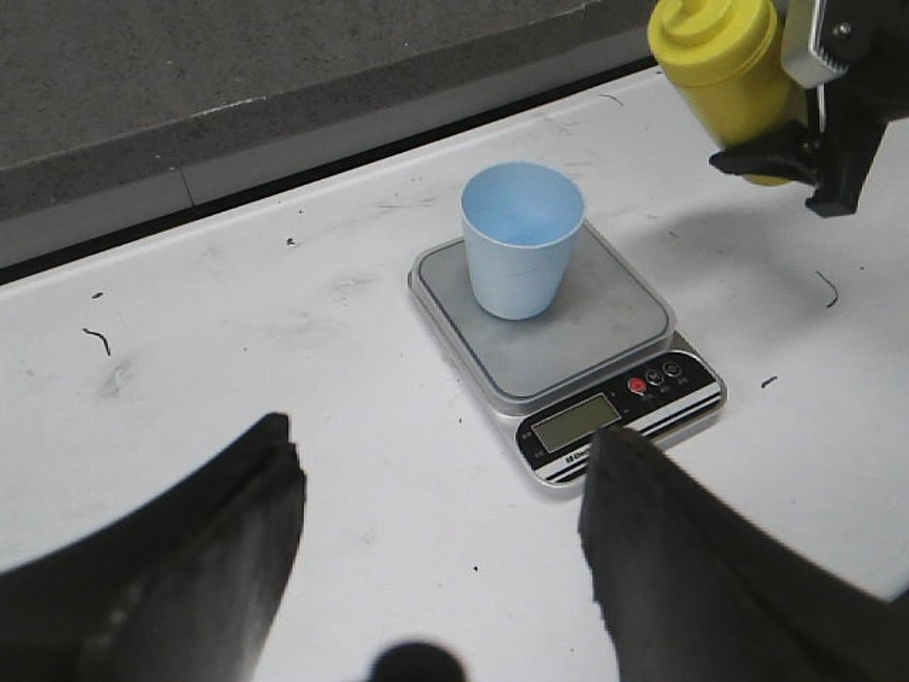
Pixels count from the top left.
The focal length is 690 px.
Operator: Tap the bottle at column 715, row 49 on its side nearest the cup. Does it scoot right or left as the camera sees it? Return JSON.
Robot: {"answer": "right"}
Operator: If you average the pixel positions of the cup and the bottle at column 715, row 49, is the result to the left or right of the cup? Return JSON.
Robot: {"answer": "right"}
